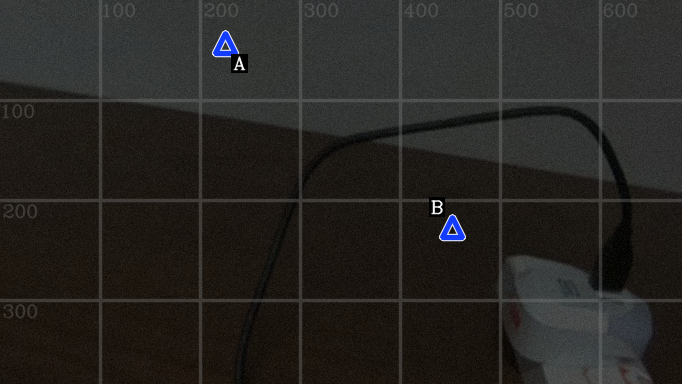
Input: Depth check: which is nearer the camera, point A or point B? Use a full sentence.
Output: The nearer to the camera, of point A and point B, is point B.
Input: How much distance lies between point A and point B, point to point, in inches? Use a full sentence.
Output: Between point A and point B, the distance is 10.2 inches.
